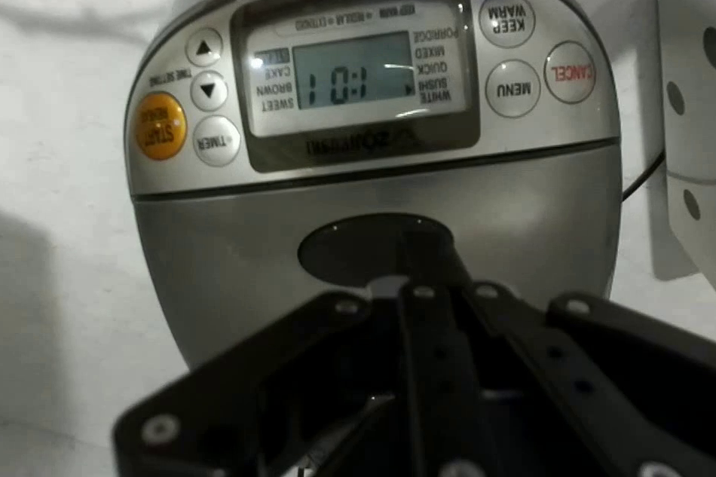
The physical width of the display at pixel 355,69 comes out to 24mm.
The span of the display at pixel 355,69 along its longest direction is 45mm.
